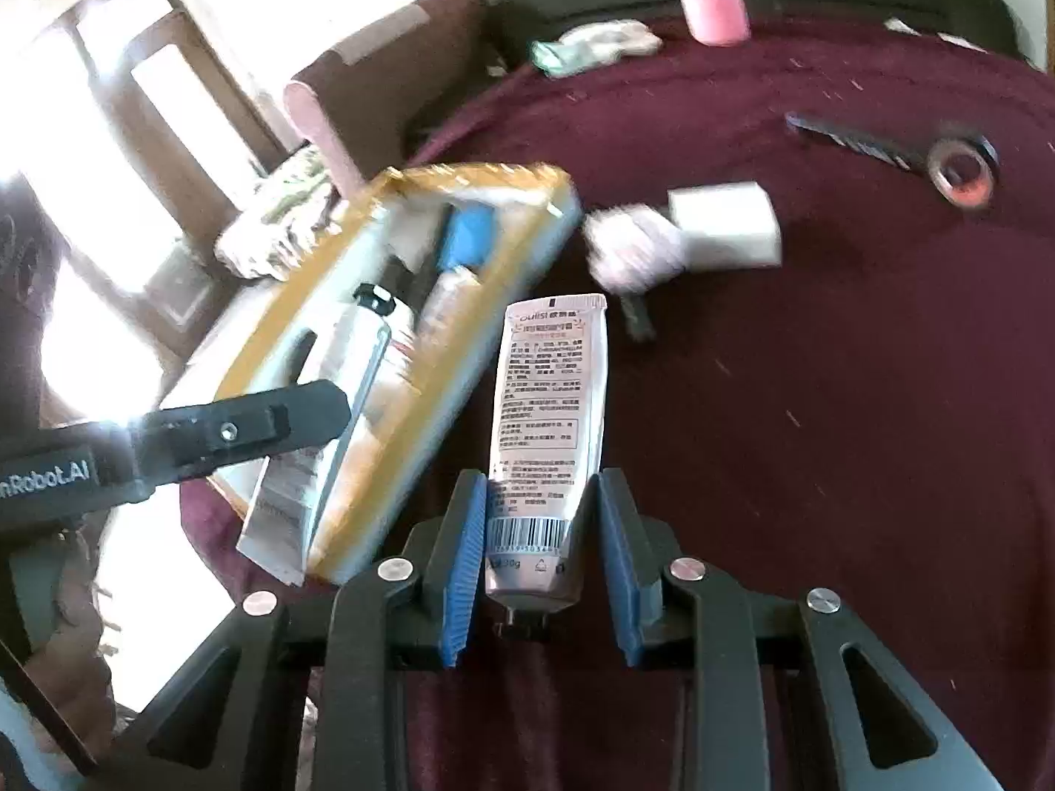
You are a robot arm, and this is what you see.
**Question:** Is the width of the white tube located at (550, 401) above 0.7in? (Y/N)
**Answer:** Y

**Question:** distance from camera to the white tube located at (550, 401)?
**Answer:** Roughly 132mm from the viewpoint.

